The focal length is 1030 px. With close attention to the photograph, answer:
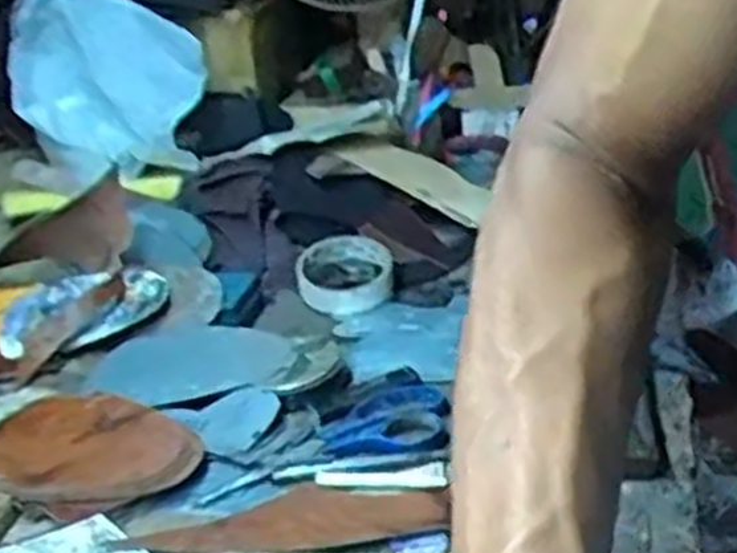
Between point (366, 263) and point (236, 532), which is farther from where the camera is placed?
point (366, 263)

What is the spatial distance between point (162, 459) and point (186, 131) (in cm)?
59.0

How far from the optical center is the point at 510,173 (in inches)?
15.68

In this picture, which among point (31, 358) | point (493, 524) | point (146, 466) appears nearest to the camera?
point (493, 524)

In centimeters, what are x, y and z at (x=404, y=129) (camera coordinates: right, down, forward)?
(4.1, -16.4, 115.3)

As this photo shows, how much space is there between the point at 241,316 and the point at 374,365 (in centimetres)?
16.6

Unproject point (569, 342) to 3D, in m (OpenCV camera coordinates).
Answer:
(0.070, 0.023, 0.354)

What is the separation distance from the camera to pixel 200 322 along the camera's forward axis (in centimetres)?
87.1

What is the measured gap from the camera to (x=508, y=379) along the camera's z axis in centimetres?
35.0

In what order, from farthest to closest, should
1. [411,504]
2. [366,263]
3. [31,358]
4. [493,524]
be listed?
[366,263] → [31,358] → [411,504] → [493,524]

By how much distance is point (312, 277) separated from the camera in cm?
91.6

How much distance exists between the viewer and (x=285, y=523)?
0.61 metres

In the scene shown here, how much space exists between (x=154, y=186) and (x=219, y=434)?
0.55 m

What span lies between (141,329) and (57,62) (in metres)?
0.45

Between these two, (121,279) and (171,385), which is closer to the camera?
(171,385)

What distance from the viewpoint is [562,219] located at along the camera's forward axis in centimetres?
37.2

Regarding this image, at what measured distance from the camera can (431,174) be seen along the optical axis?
108.4cm

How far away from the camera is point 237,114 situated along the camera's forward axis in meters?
1.26

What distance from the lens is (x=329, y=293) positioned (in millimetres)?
897

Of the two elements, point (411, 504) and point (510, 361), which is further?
point (411, 504)

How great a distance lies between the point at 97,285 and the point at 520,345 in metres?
0.61

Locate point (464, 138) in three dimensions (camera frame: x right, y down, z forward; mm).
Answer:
(109, -156, 1165)

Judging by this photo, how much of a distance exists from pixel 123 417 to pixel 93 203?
0.35 metres
